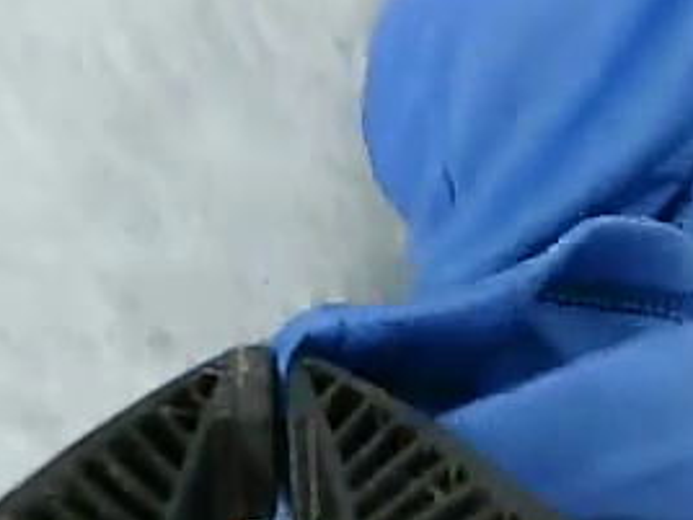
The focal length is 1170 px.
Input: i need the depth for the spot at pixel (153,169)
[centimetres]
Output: Around 29.7 cm
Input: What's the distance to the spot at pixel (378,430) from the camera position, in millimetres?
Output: Around 124 mm
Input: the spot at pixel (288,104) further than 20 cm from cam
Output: Yes
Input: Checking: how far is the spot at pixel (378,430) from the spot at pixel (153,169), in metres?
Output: Around 0.185 m
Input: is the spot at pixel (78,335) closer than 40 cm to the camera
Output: Yes
